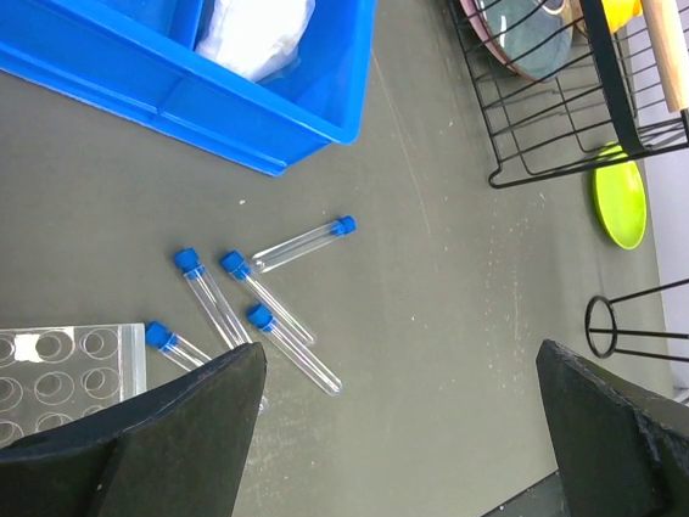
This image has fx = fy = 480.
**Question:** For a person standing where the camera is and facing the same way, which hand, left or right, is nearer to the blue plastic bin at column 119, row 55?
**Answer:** Left.

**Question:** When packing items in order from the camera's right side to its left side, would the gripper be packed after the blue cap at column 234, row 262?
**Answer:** No.

